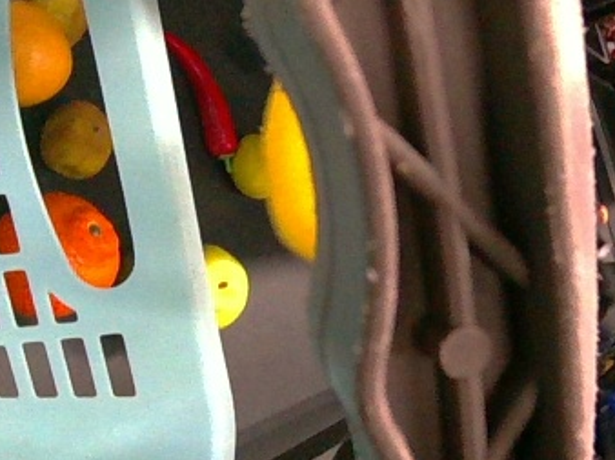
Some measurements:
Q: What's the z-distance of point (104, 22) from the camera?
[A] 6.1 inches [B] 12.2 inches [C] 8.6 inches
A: [C] 8.6 inches
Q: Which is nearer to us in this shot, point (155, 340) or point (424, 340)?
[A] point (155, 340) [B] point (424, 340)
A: [B] point (424, 340)
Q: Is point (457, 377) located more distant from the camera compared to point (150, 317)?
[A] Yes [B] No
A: [B] No
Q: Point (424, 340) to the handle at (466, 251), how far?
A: 0.4 inches.
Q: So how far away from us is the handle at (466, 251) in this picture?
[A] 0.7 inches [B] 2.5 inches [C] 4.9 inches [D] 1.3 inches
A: [B] 2.5 inches
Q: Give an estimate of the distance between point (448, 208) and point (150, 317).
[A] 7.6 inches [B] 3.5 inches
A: [A] 7.6 inches
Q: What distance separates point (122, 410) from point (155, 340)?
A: 0.9 inches.
